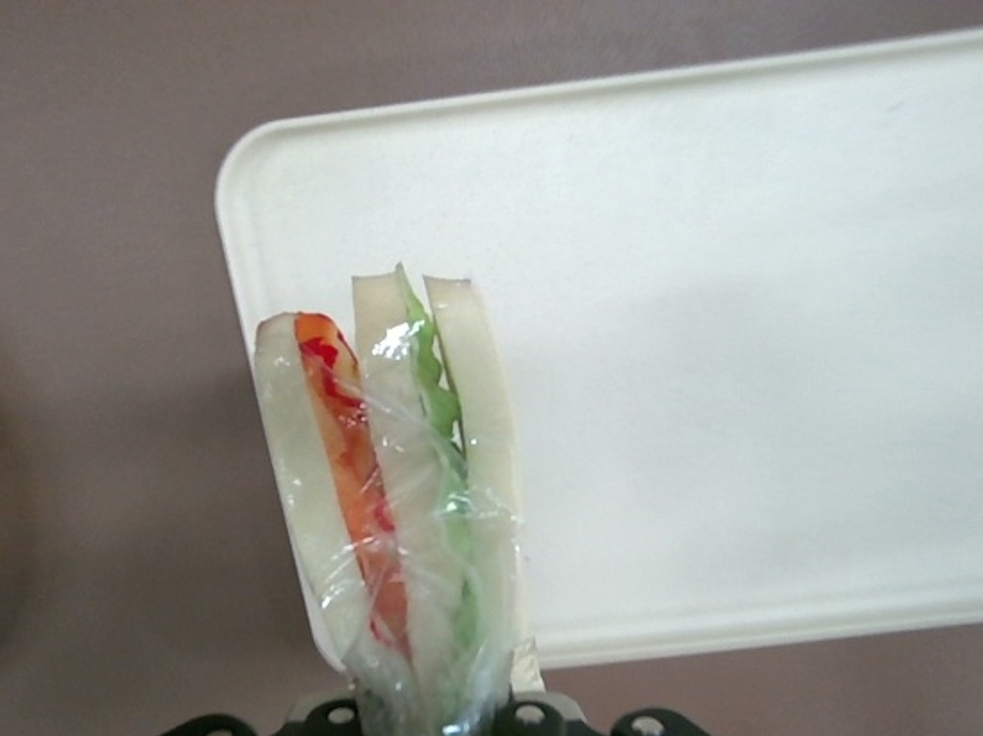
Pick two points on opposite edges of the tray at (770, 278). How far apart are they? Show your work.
Actual size: about 26.9 cm
Edges: (635, 78), (710, 650)
Size in the image = sqrt((710 - 635)^2 + (650 - 78)^2) = 577 px
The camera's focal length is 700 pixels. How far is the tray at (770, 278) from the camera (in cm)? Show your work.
Distance = focal length * actual size / size in the image = 700 * 26.9 / 577 = 32.6 cm
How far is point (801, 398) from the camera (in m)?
0.32
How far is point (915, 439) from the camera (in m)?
0.32
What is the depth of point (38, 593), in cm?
34.8
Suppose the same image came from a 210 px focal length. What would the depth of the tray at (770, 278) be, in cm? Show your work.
Distance = focal length * actual size / size in the image = 210 * 26.9 / 577 = 9.8 cm
